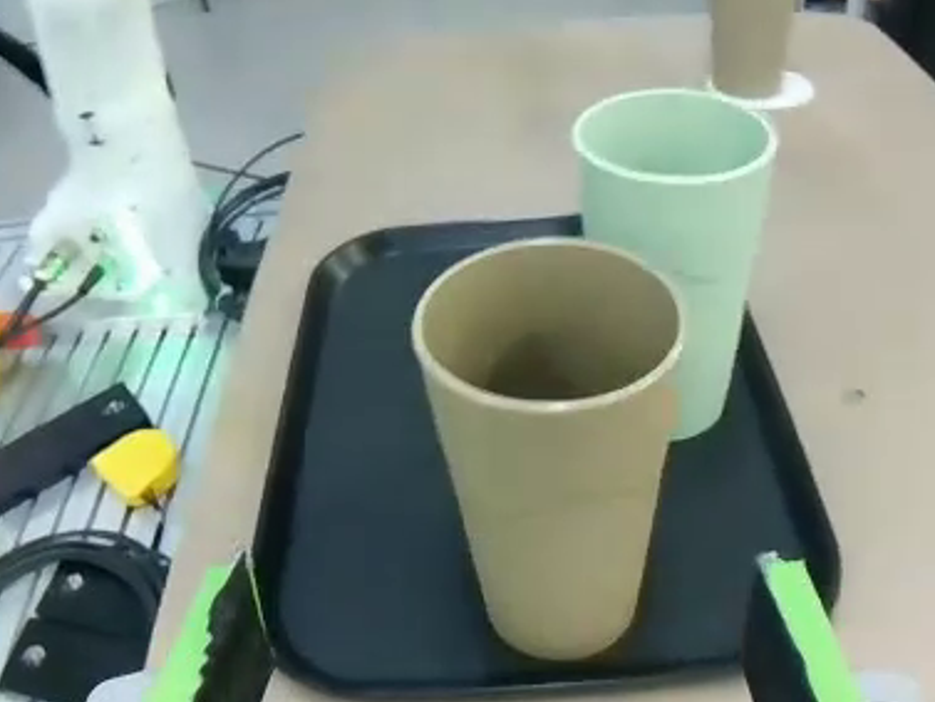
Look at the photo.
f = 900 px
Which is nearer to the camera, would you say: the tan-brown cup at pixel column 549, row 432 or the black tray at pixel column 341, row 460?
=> The tan-brown cup.
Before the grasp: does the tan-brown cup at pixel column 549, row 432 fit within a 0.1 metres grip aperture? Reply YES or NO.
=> YES.
